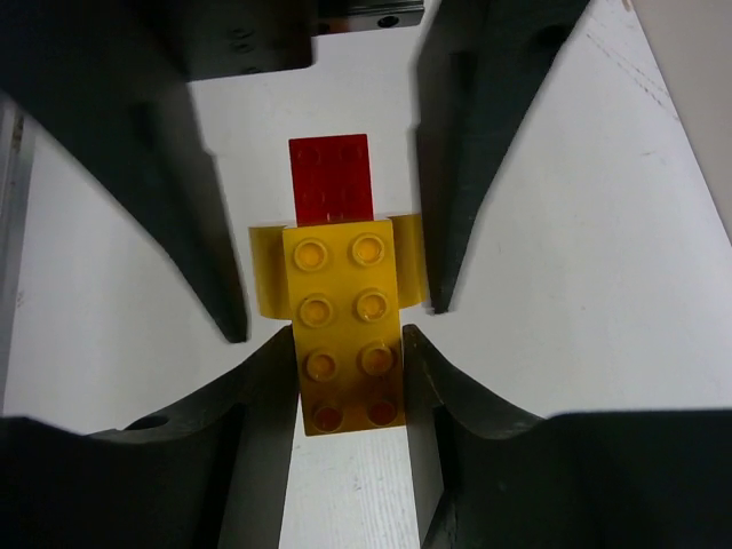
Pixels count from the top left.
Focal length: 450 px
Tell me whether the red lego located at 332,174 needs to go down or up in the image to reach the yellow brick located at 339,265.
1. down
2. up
1.
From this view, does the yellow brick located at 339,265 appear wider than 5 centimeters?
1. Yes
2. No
2.
